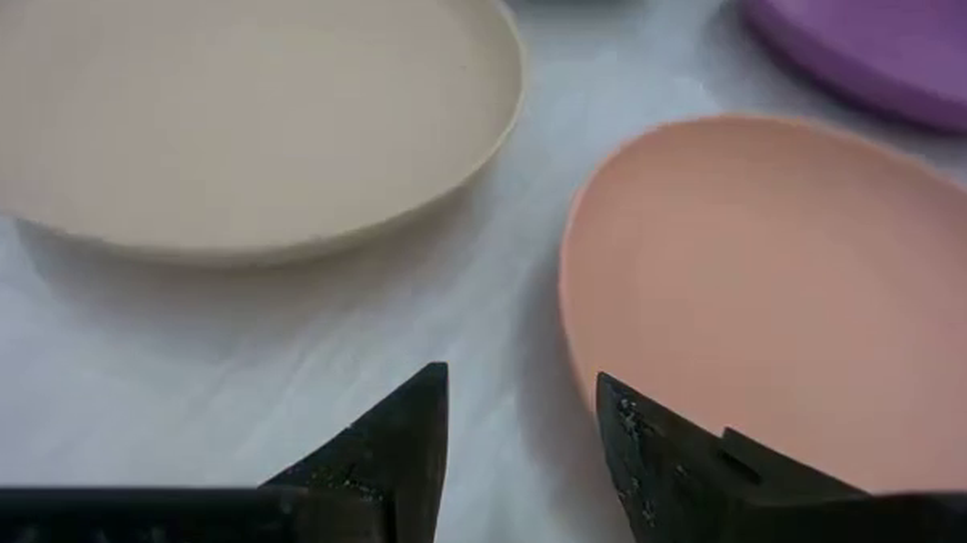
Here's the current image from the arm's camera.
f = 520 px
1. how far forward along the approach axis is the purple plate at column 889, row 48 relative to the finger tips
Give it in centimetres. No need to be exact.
Roughly 24 cm.
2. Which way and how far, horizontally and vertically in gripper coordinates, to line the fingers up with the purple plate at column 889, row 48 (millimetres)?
Move 238 mm to the right and 83 mm up.
